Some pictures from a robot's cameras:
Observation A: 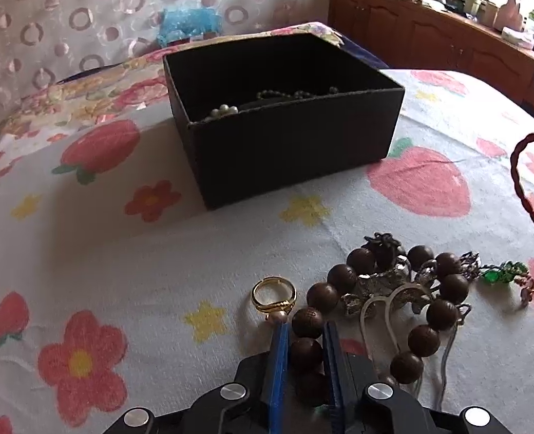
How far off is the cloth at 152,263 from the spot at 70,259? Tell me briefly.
Around 5.6 cm.
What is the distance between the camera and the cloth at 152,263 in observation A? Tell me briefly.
It's about 15.4 cm away.
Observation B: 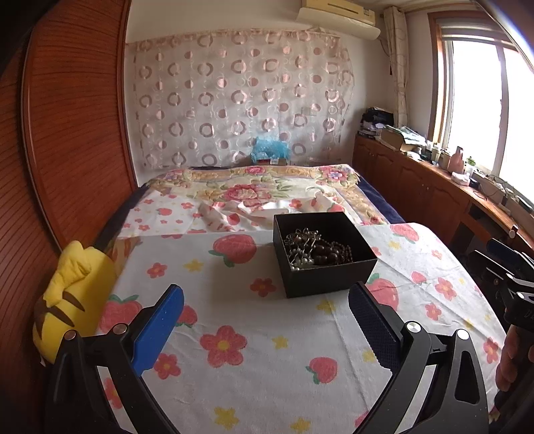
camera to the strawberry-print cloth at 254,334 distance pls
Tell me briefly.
Approximately 22.1 cm.
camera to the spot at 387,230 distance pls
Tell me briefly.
39.8 cm.
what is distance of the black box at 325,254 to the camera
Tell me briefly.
Roughly 30.0 cm.
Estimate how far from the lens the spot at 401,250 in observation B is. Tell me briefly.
34.4 cm or so.
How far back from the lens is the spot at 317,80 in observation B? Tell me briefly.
160.4 cm or so.
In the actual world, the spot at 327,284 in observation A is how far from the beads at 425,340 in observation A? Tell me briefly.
That's roughly 4.7 cm.
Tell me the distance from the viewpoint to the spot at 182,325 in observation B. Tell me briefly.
Looks like 22.3 cm.
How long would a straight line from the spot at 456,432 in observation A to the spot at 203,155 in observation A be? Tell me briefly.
14.6 cm
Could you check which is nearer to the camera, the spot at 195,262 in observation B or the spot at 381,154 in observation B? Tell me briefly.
Going with the spot at 195,262 in observation B.
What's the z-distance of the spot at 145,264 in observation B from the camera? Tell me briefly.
Roughly 30.3 cm from the viewpoint.
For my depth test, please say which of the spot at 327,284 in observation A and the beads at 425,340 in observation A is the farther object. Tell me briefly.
Farther: the spot at 327,284 in observation A
